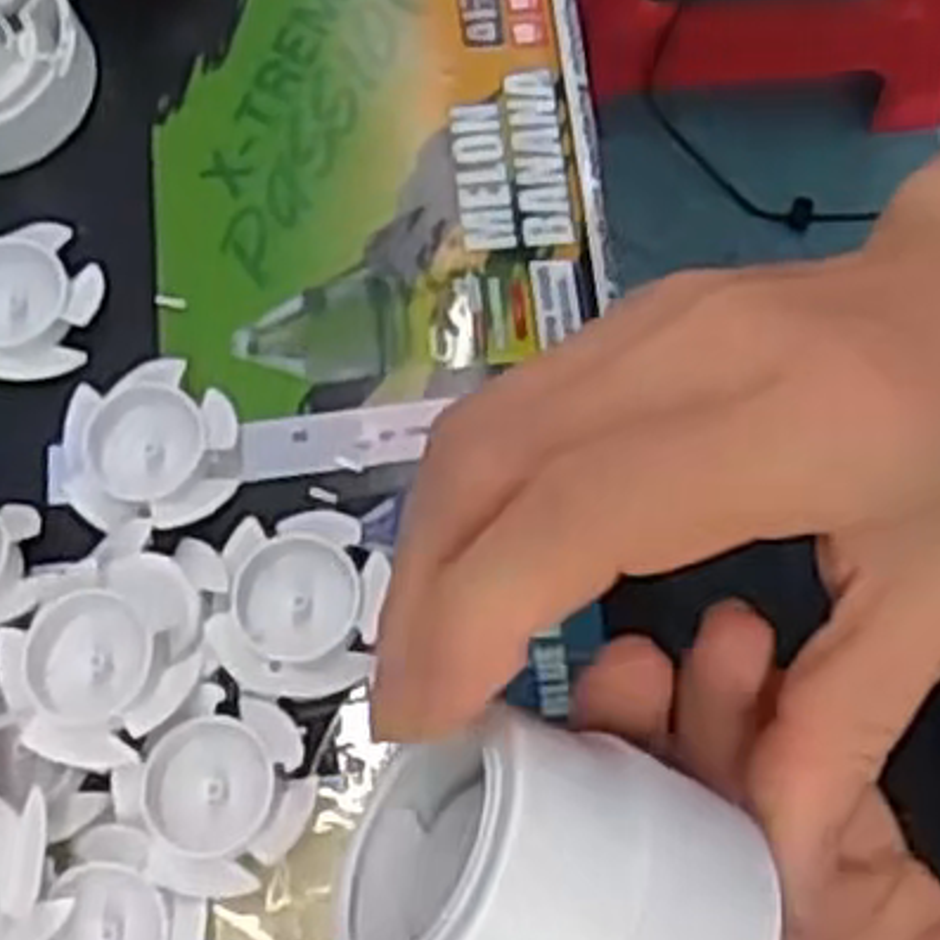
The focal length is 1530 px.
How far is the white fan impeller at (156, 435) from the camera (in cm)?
35.5
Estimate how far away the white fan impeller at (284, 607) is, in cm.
33.9
